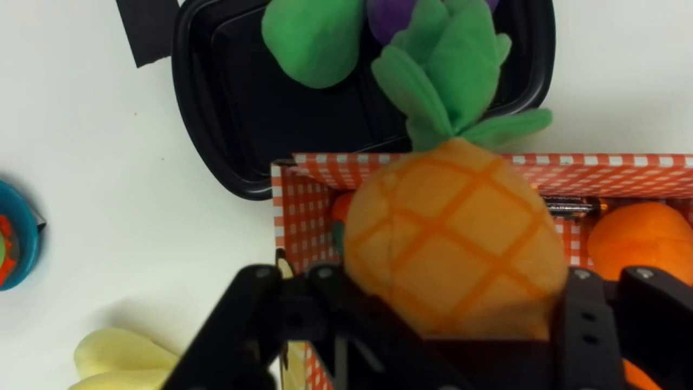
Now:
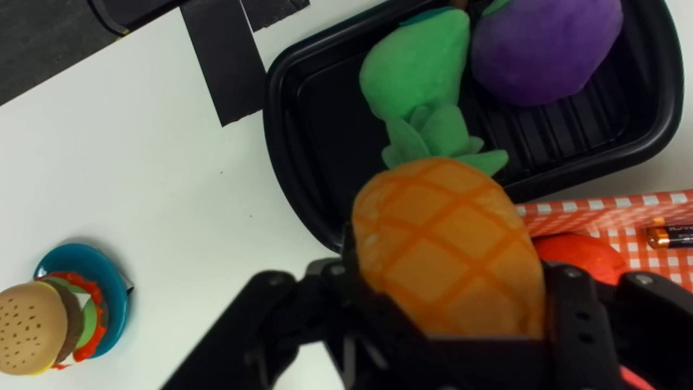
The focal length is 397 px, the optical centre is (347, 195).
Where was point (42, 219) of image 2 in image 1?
out of view
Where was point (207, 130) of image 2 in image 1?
[120, 71]
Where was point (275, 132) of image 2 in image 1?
[182, 74]
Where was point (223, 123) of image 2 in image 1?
[138, 64]
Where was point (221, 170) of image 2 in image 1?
[135, 111]
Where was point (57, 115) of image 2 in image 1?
out of view
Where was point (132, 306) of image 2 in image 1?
[44, 242]
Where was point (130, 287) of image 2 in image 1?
[41, 223]
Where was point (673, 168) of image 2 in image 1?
[549, 132]
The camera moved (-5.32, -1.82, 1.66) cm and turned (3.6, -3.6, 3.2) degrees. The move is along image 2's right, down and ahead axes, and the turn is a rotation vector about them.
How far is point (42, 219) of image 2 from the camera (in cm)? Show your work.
Match in image 1: out of view, so can't triangulate
Depth by eye: about 36.1 cm
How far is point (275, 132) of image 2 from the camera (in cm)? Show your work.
Match in image 1: (182, 74)
Lens distortion: small
Corrected for the turn = (182, 74) rotated by (-3.6, 3.6, -3.2) degrees = (207, 112)
Disparity in x = 207 - 275 = -68 px
Pixels from centre = 207 - 347 = -140 px
Depth = (focal length * move right - pixels from centre * move ahead) / disparity = (397 * (-5.32) - (-140) * 1.66) / (-68) = (-2112.04 - (-232.4)) / (-68) = -1879.64 / (-68) = 27.6 cm
